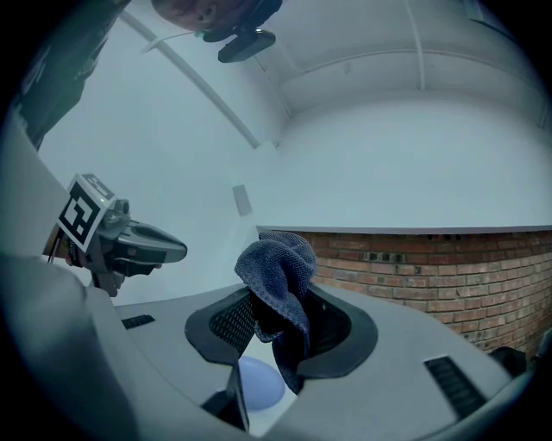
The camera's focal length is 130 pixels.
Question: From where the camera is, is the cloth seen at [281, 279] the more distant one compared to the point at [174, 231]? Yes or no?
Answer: No

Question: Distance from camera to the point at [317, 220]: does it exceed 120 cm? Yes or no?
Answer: No

